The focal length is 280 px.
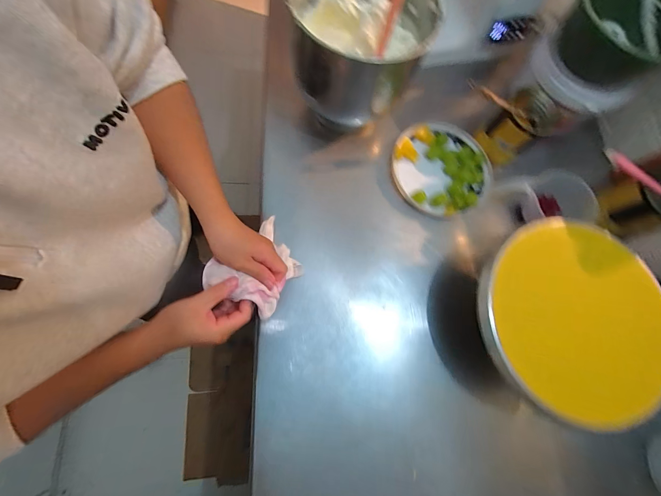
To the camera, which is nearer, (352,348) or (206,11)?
(352,348)

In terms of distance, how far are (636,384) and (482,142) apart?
0.471 m

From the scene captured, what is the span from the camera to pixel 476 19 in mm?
620

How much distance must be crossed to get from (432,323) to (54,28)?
566 millimetres

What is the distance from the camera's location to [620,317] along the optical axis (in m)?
0.403

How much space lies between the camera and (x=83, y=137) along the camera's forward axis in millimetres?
200

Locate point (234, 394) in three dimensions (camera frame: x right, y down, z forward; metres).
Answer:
(-0.412, 0.628, 1.212)

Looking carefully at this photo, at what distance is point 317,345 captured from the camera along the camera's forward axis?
0.492 m

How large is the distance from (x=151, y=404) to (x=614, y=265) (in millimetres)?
1493

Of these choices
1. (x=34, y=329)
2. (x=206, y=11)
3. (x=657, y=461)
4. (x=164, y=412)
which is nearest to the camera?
(x=34, y=329)

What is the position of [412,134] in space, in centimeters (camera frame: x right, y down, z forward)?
(17.1, -23.9, 59.4)

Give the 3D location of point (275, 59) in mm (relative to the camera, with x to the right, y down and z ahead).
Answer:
(-124, -422, 633)

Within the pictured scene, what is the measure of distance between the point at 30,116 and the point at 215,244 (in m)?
0.199

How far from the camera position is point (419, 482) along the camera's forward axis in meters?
0.450

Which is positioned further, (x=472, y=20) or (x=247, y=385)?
(x=247, y=385)

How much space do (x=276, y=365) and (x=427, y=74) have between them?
754 millimetres

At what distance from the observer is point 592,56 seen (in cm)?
62.0

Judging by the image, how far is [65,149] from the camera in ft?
0.635

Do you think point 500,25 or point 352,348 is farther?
point 500,25

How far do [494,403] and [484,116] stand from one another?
615 mm

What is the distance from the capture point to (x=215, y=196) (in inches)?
13.65

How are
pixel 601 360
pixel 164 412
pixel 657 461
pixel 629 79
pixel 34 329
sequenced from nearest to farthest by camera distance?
1. pixel 34 329
2. pixel 601 360
3. pixel 657 461
4. pixel 629 79
5. pixel 164 412

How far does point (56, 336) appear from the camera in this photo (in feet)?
0.780
